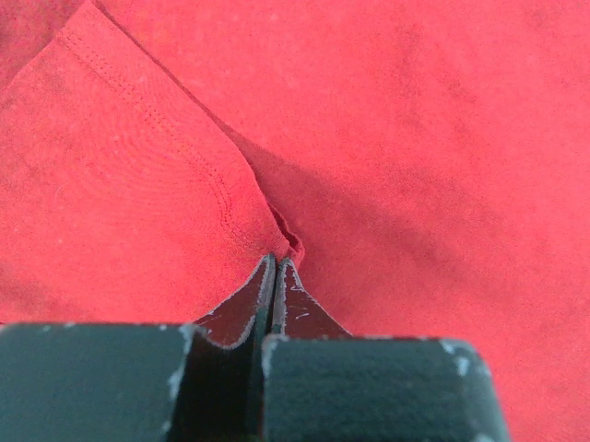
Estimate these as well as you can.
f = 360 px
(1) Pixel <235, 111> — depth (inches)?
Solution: ~8 inches.
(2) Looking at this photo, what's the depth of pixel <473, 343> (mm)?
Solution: ~252 millimeters.
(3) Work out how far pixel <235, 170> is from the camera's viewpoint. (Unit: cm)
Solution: ~20 centimeters.
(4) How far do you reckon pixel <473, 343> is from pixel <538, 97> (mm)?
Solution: ~168 millimeters.
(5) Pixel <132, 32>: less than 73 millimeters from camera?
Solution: No.
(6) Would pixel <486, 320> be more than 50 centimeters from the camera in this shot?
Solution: No.
